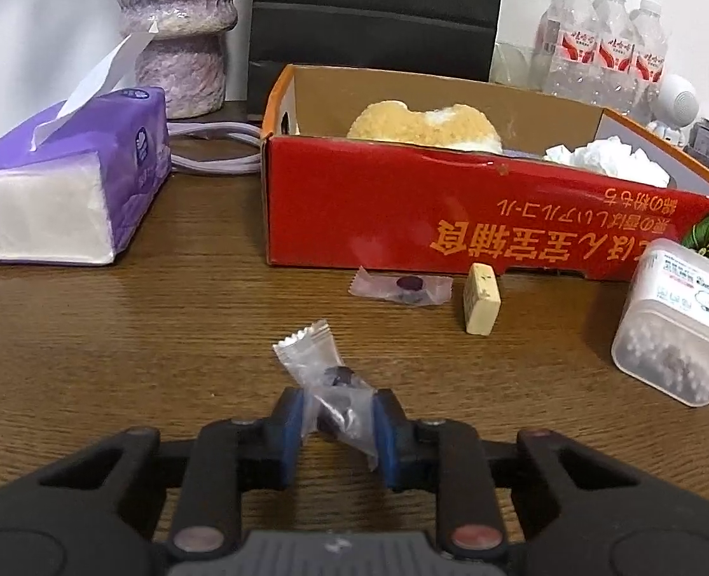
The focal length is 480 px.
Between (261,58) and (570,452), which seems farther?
(261,58)

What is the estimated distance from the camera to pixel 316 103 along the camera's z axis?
1.354ft

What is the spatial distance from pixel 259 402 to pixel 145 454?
9.5cm

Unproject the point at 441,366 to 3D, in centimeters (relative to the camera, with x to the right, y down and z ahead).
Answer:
(3.8, 3.4, 20.2)

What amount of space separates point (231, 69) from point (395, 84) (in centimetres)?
23.7

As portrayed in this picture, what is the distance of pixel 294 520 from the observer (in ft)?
0.454

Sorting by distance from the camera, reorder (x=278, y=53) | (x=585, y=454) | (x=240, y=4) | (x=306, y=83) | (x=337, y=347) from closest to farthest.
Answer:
(x=585, y=454) → (x=337, y=347) → (x=306, y=83) → (x=278, y=53) → (x=240, y=4)

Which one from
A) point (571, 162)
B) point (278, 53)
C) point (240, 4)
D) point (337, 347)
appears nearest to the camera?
point (337, 347)

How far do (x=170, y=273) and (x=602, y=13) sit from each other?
621 millimetres

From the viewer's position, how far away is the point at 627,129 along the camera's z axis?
39.1 centimetres

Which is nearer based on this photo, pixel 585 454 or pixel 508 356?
pixel 585 454

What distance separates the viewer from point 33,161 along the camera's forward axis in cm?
19.8

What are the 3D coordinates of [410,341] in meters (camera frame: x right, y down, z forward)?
(0.025, 0.024, 0.214)

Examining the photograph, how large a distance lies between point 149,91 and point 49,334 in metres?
0.188

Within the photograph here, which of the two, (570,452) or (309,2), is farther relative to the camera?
(309,2)

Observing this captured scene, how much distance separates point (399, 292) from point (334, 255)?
0.039 meters

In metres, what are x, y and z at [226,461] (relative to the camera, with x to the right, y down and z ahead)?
(-0.024, 0.032, 0.082)

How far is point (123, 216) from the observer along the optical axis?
0.789 feet

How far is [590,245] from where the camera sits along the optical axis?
254mm

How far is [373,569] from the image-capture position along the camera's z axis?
0.054 metres

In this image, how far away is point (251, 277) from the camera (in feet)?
0.797

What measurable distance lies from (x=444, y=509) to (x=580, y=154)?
0.268m

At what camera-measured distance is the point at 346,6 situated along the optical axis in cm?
42.0
